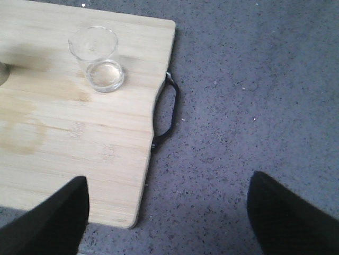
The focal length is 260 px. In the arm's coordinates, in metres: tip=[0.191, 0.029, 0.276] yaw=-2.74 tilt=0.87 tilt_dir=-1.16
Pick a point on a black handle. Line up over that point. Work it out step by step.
Black handle: pixel (168, 111)
Where the gripper would land: (174, 233)
Offset right in the image ≈ -0.003 m
Offset up in the image ≈ 0.139 m
Image right, in the arm's axes = (cos(yaw), sin(yaw)) = (cos(-2.74), sin(-2.74)) = (-0.920, -0.391)
Image up, in the arm's axes = (-sin(yaw), cos(yaw)) = (0.391, -0.920)
Move = offset right * image right + offset up * image up = -0.003 * (-0.920, -0.391) + 0.139 * (0.391, -0.920) = (0.057, -0.127) m
New position = tip + move = (0.191, 0.029) + (0.057, -0.127) = (0.248, -0.098) m
Distance to move = sqrt(0.057^2 + (-0.127)^2) = 0.139 m
Lined up to begin with (within 0.02 m)? 0.139 >= 0.02, so no
